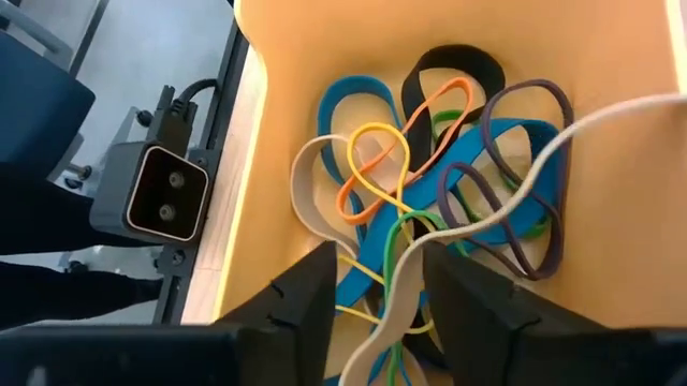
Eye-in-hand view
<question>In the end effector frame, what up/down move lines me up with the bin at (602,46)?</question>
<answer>On the wrist cam picture, the bin is away from where the fingers aim, vertically, by 2.4 in up.</answer>
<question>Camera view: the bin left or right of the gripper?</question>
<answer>Compared with the jaws, the bin is off to the right.</answer>
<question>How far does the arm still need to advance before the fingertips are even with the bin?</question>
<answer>The approach-axis offset between the TCP and the bin is 1.3 in.</answer>
